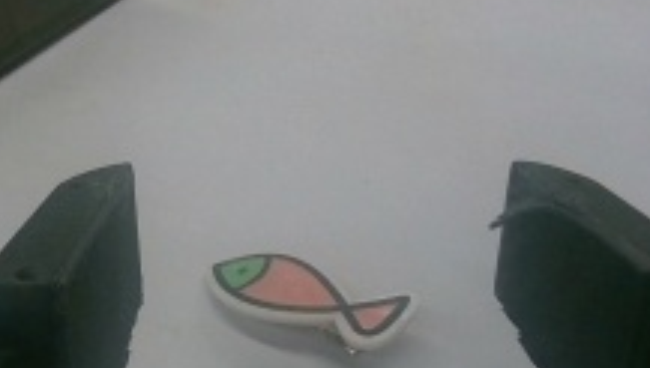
Find the distance between the little fish clip located at (x=310, y=294) and the camera. Use cm. Use a full sentence.
The little fish clip located at (x=310, y=294) appears at a camera distance of 15.8 centimetres.
What is the depth value of the spot at (x=259, y=300), in cm? Use a full sentence.
The z-distance from the camera to the spot at (x=259, y=300) is 15.8 centimetres.
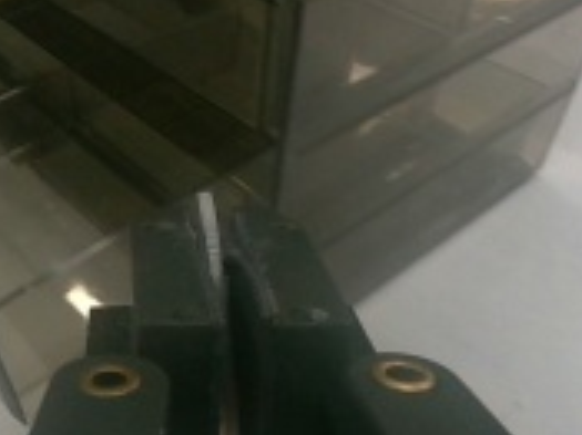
Find the distance between the spot at (x=257, y=84) and the camera. Use cm. Use a full sentence.
The spot at (x=257, y=84) appears at a camera distance of 14.1 centimetres.
What is the depth value of the spot at (x=181, y=220), in cm? Use a full sentence.
The z-distance from the camera to the spot at (x=181, y=220) is 10.1 centimetres.
